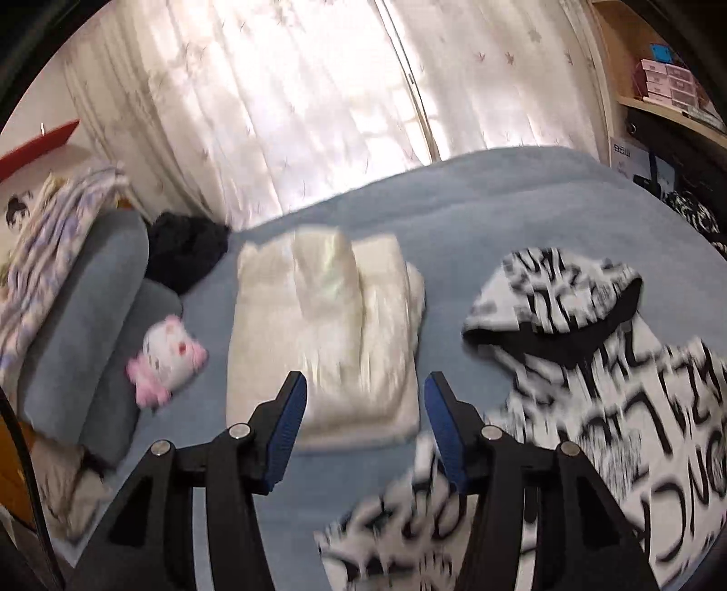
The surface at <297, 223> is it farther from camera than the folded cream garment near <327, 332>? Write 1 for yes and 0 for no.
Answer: 1
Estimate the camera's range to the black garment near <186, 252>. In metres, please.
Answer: Around 0.937 m.
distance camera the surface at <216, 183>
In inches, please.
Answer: Around 41.6 in.
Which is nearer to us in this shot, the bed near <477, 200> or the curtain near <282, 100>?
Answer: The bed.
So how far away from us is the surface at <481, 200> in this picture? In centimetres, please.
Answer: Around 66.5 cm.
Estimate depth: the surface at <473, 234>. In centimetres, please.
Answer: Around 57.2 cm.
